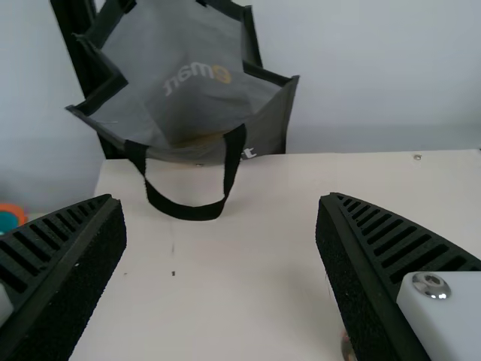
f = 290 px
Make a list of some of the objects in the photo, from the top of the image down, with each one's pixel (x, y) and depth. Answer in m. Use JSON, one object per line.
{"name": "gray tote bag", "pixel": [187, 80], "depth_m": 0.575}
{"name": "orange and teal object", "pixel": [12, 216], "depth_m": 0.382}

